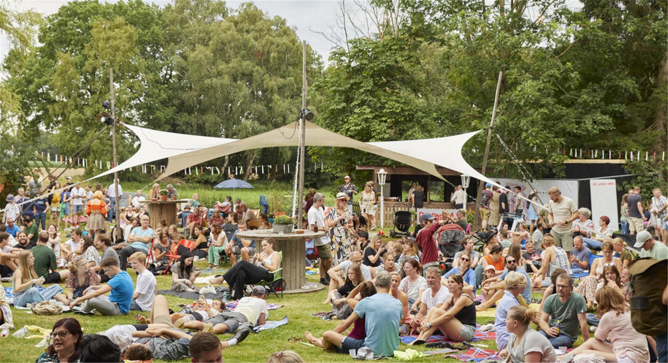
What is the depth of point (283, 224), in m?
10.078
